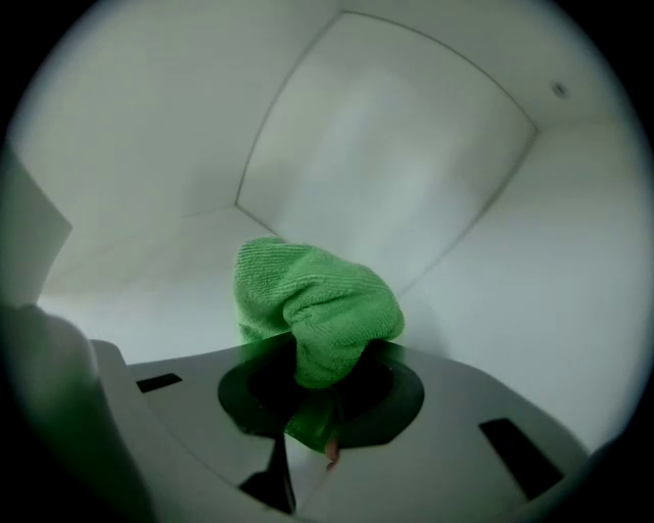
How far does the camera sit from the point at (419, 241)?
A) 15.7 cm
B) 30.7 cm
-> A
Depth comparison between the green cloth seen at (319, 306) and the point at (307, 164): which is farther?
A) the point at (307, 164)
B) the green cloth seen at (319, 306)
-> A
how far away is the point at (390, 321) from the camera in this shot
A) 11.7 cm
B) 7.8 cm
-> B
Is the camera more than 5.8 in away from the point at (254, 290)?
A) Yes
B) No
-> B
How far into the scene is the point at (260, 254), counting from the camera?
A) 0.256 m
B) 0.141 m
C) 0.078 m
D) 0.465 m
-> C
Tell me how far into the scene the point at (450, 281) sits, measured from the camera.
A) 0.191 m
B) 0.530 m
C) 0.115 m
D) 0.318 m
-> C
